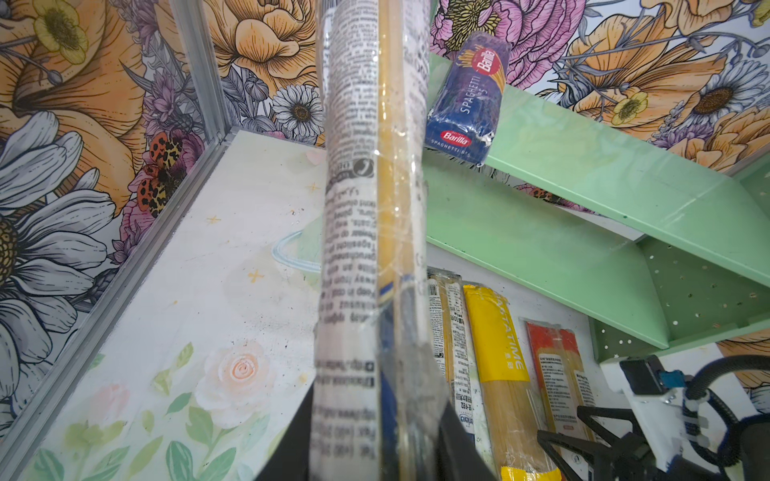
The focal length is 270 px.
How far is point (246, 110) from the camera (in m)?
0.638
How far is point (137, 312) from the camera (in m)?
0.385
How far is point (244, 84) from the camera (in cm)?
59.3
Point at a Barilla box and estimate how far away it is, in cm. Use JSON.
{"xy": [463, 116], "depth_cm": 24.7}
